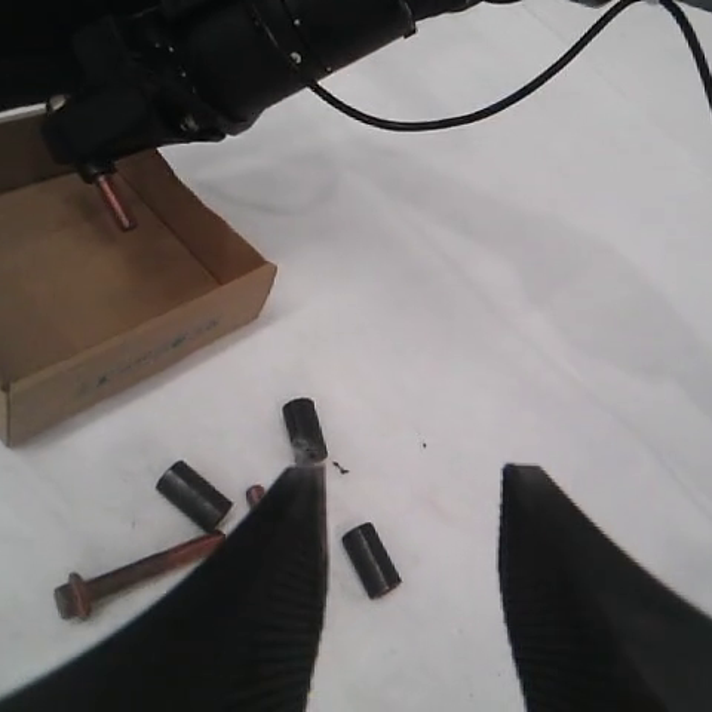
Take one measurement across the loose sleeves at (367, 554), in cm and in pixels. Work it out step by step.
True span ~ 3.4 cm
Endpoints: (355, 529), (386, 592)
Span in the image = sqrt((386 - 355)**2 + (592 - 529)**2) = 70 px
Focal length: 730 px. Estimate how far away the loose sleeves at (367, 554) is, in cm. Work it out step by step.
Distance from the camera = focal length * true span / span in the image = 730 * 3.4 / 70 = 35.5 cm
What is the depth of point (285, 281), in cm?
45.9
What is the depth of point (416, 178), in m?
0.569
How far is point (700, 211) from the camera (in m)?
0.704
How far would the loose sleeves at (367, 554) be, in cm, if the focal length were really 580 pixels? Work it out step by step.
Distance from the camera = focal length * true span / span in the image = 580 * 3.4 / 70 = 28.2 cm
